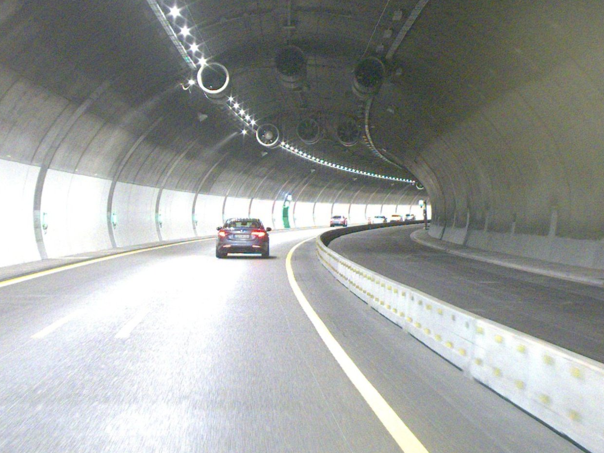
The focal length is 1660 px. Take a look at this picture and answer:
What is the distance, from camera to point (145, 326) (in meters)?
22.2

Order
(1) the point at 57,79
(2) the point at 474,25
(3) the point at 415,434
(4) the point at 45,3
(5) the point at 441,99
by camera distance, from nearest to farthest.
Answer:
(3) the point at 415,434
(4) the point at 45,3
(1) the point at 57,79
(2) the point at 474,25
(5) the point at 441,99

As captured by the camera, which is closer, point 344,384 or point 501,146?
point 344,384

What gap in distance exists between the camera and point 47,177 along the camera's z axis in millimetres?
52559

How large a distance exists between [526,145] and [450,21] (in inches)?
470

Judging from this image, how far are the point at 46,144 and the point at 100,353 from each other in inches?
1297

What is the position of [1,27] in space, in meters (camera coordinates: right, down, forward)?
(-6.22, -4.08, 34.15)

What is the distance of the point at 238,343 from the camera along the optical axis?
63.5 ft

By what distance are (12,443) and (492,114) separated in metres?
53.3

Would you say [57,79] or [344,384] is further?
[57,79]

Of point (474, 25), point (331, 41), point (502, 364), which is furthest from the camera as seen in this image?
point (331, 41)

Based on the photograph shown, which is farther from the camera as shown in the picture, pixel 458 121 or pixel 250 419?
pixel 458 121

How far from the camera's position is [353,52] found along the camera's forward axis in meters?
66.2

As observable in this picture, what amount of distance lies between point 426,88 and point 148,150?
13.2 metres

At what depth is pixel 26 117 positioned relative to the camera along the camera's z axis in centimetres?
4426

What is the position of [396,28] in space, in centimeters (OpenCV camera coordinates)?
(316, -662, 5609)

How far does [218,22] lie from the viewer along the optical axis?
54910 millimetres

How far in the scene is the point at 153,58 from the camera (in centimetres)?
5448

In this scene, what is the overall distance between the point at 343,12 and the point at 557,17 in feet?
52.2

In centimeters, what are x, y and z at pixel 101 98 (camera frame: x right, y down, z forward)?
(-652, -414, 5373)

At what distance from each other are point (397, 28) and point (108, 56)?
12195mm

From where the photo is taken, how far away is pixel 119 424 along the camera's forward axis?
12.0 meters

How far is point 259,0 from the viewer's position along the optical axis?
5114cm
